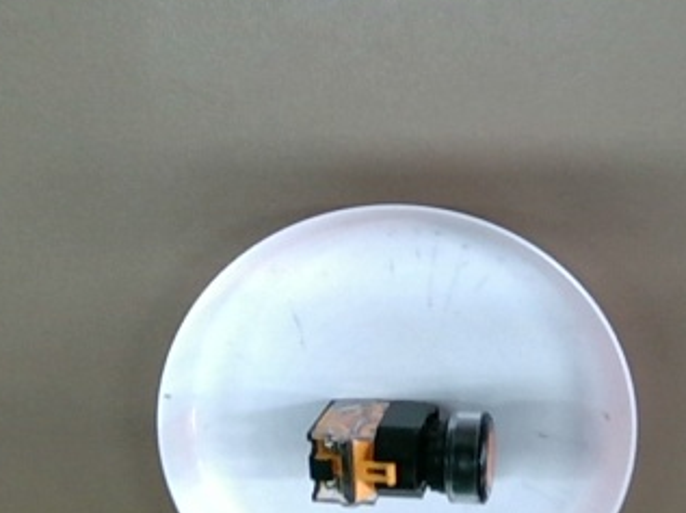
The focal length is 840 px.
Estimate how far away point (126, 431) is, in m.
0.342
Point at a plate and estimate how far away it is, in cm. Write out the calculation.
Location: (373, 301)
Edges: (159, 424), (635, 424)
Size in pixels = 635 - 159 = 476 px
True size ≈ 18.5 cm
Depth = focal length × true size / size in pixels = 840 × 18.5 / 476 = 32.6 cm
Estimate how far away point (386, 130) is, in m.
0.310
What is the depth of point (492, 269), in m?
0.322
